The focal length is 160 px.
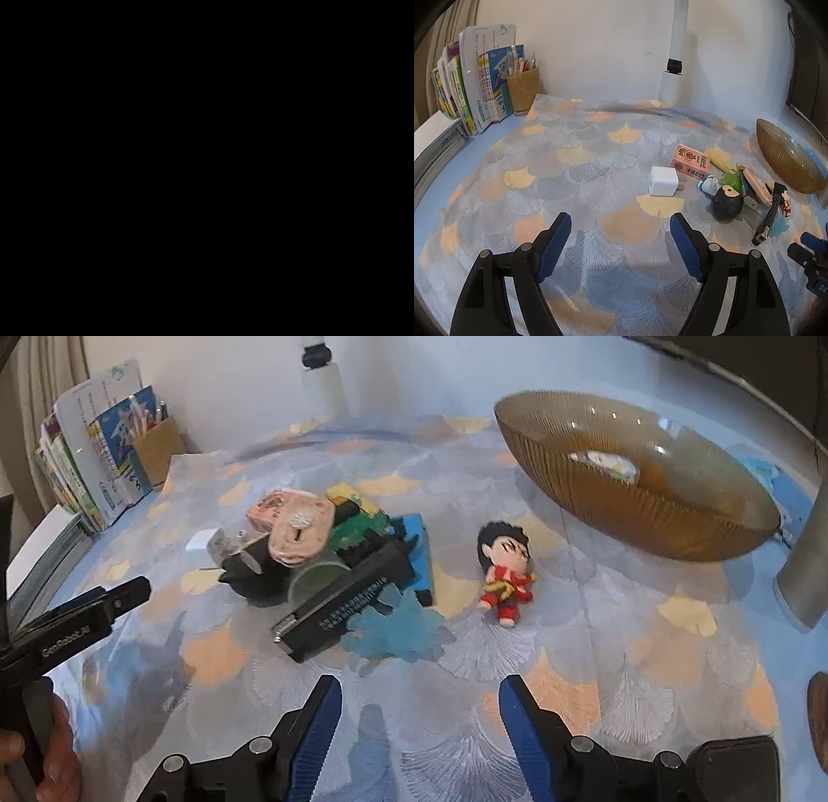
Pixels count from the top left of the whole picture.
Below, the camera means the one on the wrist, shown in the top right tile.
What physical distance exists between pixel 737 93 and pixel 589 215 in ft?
1.586

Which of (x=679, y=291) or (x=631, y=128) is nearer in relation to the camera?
(x=679, y=291)

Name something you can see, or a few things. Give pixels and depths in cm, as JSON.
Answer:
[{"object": "patterned table", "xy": [579, 160], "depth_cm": 22.3}]

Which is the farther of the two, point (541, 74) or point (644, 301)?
point (541, 74)

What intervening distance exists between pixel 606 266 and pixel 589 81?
424 mm

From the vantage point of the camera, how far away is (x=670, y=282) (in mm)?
109

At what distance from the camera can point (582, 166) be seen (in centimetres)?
21.1

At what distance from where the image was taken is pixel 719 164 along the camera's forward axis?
8.84 inches

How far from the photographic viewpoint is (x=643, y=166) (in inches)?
8.60

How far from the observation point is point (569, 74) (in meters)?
0.367

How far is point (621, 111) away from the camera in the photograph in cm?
32.1

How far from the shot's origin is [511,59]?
0.273 metres

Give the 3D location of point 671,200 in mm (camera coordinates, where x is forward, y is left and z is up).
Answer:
(178, -61, -32)

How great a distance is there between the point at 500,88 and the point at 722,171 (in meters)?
0.535

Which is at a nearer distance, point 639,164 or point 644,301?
point 644,301

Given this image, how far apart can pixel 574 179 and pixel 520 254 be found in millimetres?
138

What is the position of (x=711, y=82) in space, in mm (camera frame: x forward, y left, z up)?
(321, -246, 241)

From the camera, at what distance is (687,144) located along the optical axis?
0.834ft
